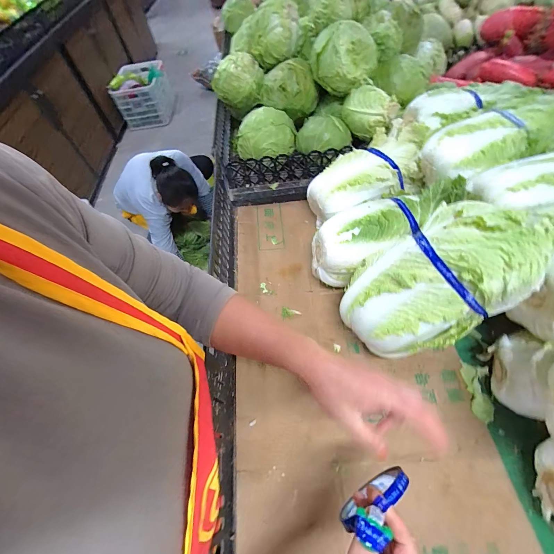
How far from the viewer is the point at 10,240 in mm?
156

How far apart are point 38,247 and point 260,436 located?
0.46 metres

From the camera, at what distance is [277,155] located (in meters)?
0.77

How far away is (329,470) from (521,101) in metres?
0.77

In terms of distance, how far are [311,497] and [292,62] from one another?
1051 millimetres

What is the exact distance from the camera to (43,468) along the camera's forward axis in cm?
13.7

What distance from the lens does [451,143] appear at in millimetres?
544

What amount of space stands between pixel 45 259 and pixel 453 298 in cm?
45.6

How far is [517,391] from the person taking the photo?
1.408 feet

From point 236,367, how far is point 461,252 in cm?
43.6

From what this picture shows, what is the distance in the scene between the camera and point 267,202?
0.80 metres

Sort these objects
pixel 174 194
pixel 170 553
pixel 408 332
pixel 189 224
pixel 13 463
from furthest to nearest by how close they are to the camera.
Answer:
pixel 189 224, pixel 174 194, pixel 408 332, pixel 170 553, pixel 13 463

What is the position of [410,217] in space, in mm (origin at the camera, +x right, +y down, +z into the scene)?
(259, -115, 533)

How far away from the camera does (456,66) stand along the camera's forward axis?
1.04 metres

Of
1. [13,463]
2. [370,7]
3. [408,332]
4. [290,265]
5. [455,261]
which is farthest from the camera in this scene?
[370,7]

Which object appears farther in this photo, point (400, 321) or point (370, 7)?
point (370, 7)

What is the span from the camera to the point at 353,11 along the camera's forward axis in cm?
75.0

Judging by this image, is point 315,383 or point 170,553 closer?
point 170,553

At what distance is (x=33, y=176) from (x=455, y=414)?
65.6cm

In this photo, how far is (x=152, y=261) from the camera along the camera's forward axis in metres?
0.31

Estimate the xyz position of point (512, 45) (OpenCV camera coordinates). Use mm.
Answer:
(817, -802, 955)

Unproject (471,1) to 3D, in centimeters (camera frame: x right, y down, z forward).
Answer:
(76.8, -108.7, 108.4)

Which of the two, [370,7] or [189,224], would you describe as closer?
[370,7]
